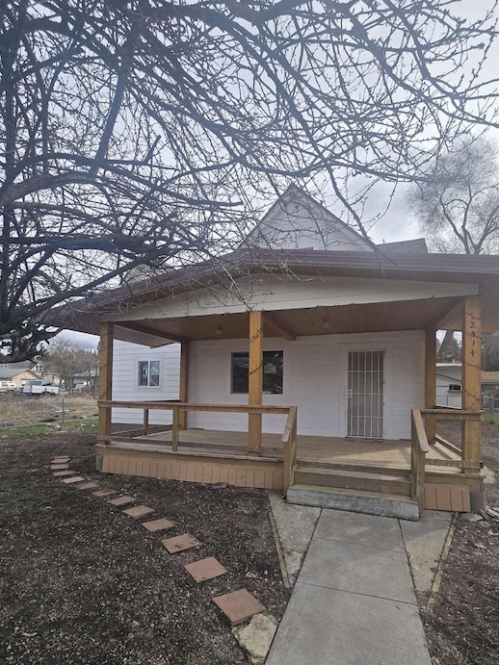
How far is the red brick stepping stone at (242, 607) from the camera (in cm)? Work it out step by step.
Edge pixels: (222, 614), (254, 596)
Real size ≈ 25.2 cm
Size in the image = √((254 − 222)² + (614 − 596)²) = 37 px
Focal length ≈ 360 px
Distance = focal length × real size / size in the image = 360 × 25.2 / 37 = 245.2 cm
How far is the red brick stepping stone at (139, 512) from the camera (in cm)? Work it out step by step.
Edge pixels: (122, 512), (153, 509)
Real size ≈ 36.5 cm
Size in the image = √((153 − 122)² + (512 − 509)²) = 31 px
Distance = focal length × real size / size in the image = 360 × 36.5 / 31 = 423.9 cm
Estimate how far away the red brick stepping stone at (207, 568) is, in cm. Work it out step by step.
Edge pixels: (189, 575), (221, 564)
Real size ≈ 27.7 cm
Size in the image = √((221 − 189)² + (575 − 564)²) = 34 px
Distance = focal length × real size / size in the image = 360 × 27.7 / 34 = 293.3 cm
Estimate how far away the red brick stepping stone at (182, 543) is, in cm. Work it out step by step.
Edge pixels: (164, 548), (195, 539)
Real size ≈ 30.8 cm
Size in the image = √((195 − 164)² + (548 − 539)²) = 32 px
Distance = focal length × real size / size in the image = 360 × 30.8 / 32 = 346.5 cm
